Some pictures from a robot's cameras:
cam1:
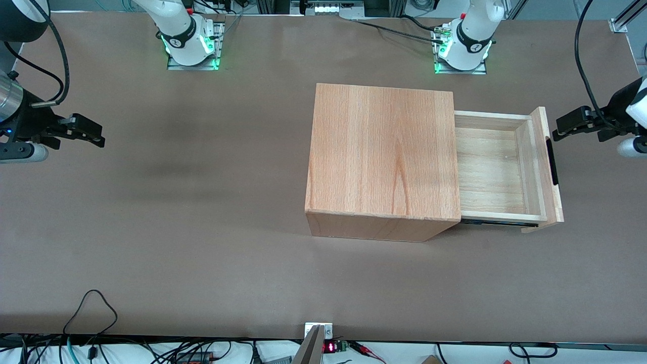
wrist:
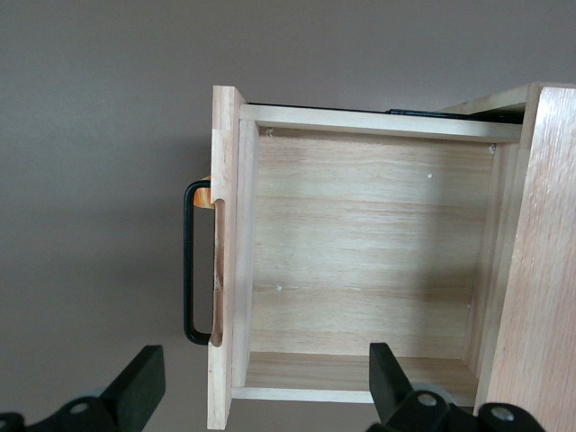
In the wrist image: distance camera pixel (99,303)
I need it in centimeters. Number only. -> 63
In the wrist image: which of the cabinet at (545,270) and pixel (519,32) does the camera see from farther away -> pixel (519,32)
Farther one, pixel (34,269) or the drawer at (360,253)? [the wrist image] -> pixel (34,269)
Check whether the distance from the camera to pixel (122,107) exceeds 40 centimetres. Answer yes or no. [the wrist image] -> Yes
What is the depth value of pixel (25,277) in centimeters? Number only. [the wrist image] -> 61
